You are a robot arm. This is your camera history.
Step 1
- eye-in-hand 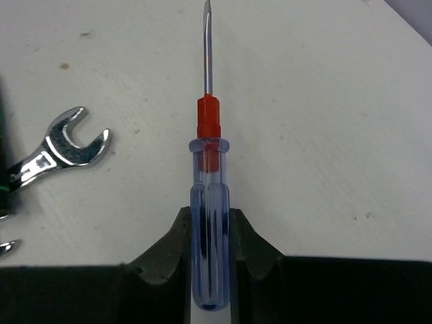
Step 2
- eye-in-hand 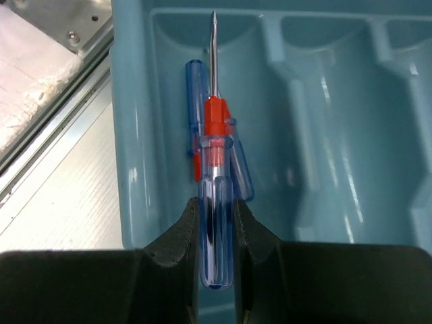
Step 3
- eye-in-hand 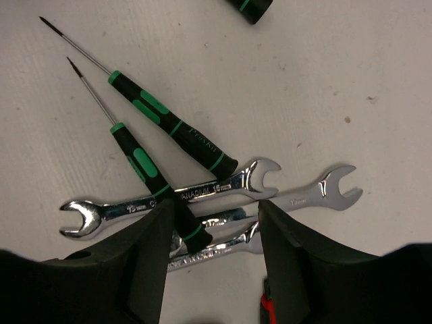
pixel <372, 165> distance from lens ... 23.0 cm
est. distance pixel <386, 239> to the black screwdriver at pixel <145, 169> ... 23.2 cm
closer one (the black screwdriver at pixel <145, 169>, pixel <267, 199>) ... the black screwdriver at pixel <145, 169>
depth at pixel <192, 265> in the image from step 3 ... 20.4 cm
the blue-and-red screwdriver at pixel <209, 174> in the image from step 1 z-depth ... 14.1 cm
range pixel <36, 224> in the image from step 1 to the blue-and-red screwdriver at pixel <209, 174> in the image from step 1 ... 11.6 cm
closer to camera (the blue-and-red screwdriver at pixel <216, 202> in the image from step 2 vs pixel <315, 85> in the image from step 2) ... the blue-and-red screwdriver at pixel <216, 202> in the image from step 2
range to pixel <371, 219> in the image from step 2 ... 26.5 cm
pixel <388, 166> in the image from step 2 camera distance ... 25.5 cm
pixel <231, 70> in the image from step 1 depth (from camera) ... 20.0 cm
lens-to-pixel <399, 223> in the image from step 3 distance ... 25.0 cm
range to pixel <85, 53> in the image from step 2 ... 24.9 cm
